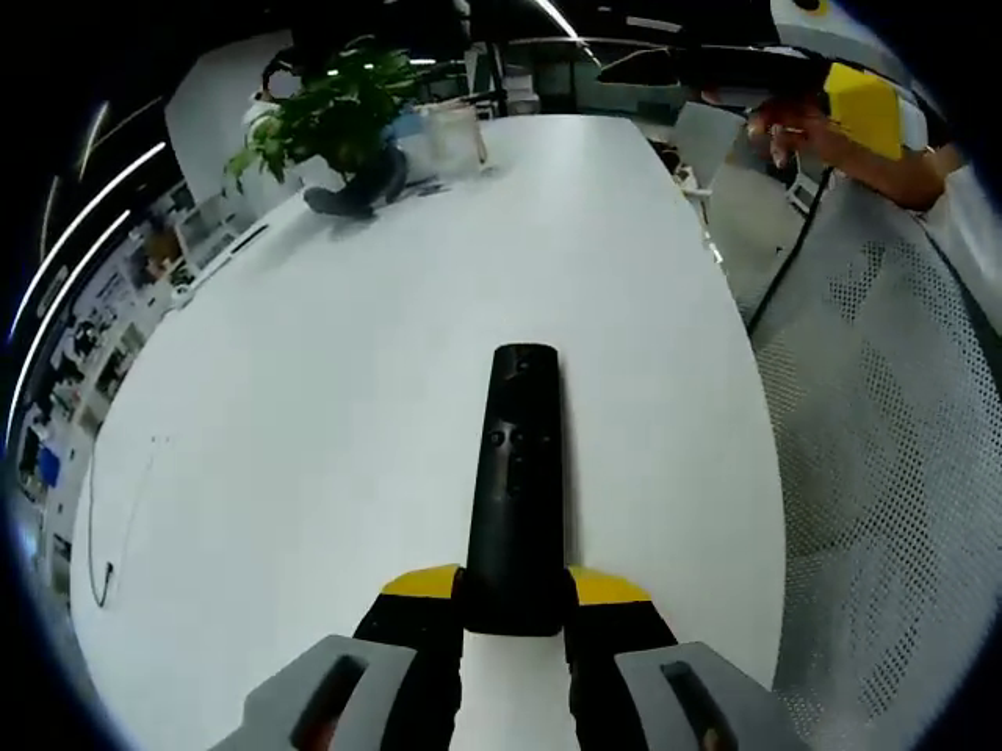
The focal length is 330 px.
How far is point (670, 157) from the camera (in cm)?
85.3
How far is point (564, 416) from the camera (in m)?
0.177
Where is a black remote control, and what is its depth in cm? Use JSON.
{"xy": [512, 579], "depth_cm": 10.9}
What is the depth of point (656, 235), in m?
0.283
